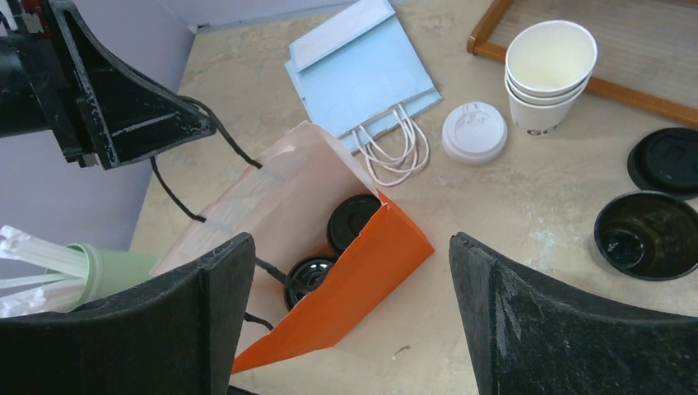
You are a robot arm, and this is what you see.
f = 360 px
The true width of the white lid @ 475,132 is 0.089 m.
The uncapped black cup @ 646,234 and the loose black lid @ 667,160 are 0.109 m apart.
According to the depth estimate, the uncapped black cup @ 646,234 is 0.376 m from the camera.
